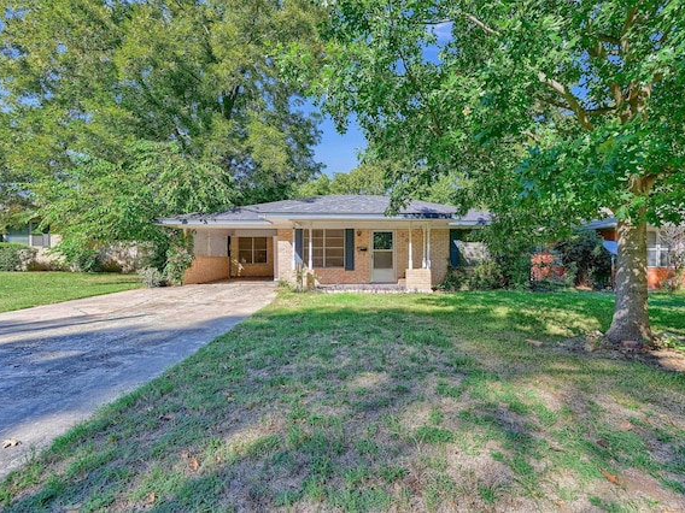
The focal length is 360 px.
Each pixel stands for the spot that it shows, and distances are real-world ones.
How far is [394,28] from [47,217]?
14.7 m

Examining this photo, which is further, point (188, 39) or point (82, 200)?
point (188, 39)

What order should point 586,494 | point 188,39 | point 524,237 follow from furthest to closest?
1. point 188,39
2. point 524,237
3. point 586,494

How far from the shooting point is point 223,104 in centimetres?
2102

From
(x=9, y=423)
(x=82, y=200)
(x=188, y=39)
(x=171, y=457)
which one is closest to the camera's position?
(x=171, y=457)

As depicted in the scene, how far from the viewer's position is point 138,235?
1358 cm

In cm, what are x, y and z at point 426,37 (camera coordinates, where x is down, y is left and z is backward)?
(-329, -127, -531)

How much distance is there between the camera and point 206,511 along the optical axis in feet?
6.77

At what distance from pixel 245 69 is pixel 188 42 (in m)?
2.80

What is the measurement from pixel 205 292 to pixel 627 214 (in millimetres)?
11118

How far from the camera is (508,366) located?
4.33 meters

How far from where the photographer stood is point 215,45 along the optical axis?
17.9 m

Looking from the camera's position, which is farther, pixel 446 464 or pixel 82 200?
pixel 82 200

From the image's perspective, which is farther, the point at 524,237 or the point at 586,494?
the point at 524,237

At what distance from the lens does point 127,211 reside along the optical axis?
1295 centimetres

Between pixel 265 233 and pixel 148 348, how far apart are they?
11.0 meters

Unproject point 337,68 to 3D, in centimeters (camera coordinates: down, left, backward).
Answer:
(-255, 6, -482)

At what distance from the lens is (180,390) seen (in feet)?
12.2

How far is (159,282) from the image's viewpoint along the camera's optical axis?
1321cm

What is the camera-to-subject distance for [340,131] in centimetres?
589

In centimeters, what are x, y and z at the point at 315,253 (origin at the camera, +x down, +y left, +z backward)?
(-12, 101, -1377)

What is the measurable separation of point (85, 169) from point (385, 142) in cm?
1362

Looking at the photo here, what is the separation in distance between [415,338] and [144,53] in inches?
730
